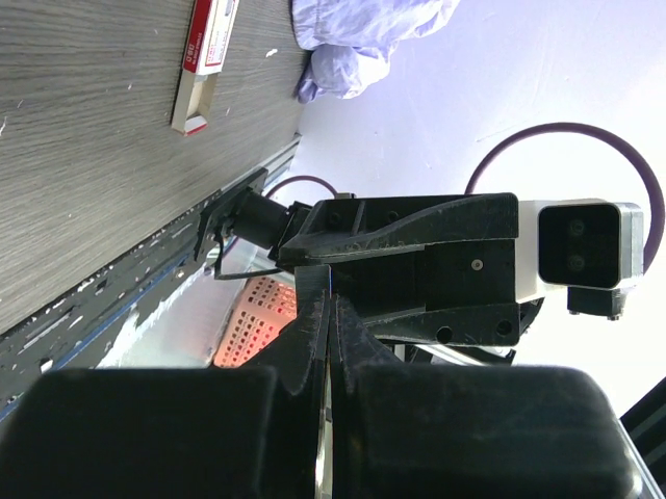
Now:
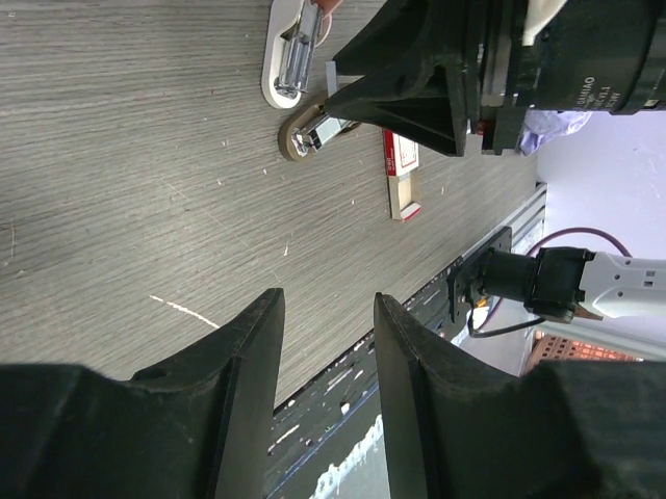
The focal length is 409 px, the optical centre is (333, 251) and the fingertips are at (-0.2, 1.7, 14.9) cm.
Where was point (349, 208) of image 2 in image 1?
[122, 93]
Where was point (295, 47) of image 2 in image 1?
out of view
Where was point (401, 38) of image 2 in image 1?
out of view
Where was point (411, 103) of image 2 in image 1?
out of view
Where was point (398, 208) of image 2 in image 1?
[183, 116]
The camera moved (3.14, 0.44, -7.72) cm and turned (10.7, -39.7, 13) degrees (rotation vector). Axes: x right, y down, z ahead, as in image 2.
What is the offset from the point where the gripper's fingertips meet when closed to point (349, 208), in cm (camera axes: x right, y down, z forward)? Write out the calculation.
In image 1: (122, 93)
Lens distortion: small
With the camera's turn undone = (122, 93) rotated by (-10.7, 39.7, -13) degrees = (406, 203)
Disparity in x = 406 - 349 = 57 px
Pixels from centre = 406 - 333 = 73 px
Depth = (focal length × move right - pixels from centre × move ahead) / disparity = (409 × 3.14 - 73 × (-7.72)) / 57 = (1284.26 - (-563.56)) / 57 = 1847.82 / 57 = 32.4 cm
Right of the camera = (x - centre x) × depth / focal length = (349 - 333) × 32.4 / 409 = 1.3 cm
Down from the camera = (y - centre y) × depth / focal length = (208 - 251) × 32.4 / 409 = -3.4 cm
From the fingertips = (right, down, depth) - fingertips = (1.3, -3.4, 32.4) - (-0.2, 1.7, 14.9) = (1.5, -5.1, 17.5) cm
Would closing now pinch that exact spot? no
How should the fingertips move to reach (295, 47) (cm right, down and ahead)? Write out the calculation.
In image 1: out of view, so can't triangulate
Estimated depth ≈ 24.0 cm
Right of the camera = (x - centre x) × depth / focal length = (295 - 333) × 24.0 / 409 = -2.2 cm
Down from the camera = (y - centre y) × depth / focal length = (47 - 251) × 24.0 / 409 = -12.0 cm
From the fingertips = (right, down, depth) - fingertips = (-2.2, -12.0, 24.0) - (-0.2, 1.7, 14.9) = (-2.0, -13.7, 9.1) cm
Would closing now pinch that exact spot? no
